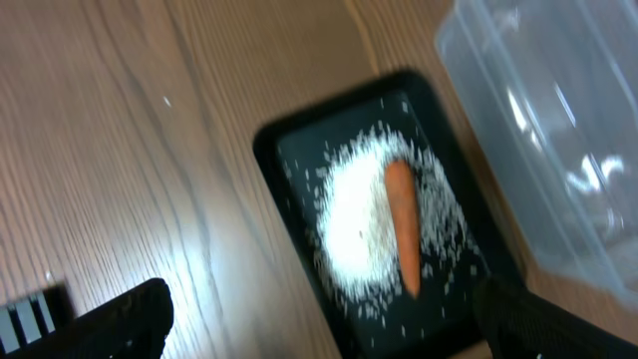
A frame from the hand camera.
**Question:** Is the carrot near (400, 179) left or right of the gripper, and by how much? Use cm. Answer in JSON. Count right as positive.
**Answer:** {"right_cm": 7.9}

**Question:** Sideways adjustment for the black tray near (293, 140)? Use cm. Answer in JSON. Count right as positive.
**Answer:** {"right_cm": -3.0}

**Question:** distance camera the carrot
Use cm. Answer in JSON.
**Answer:** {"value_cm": 32.4}

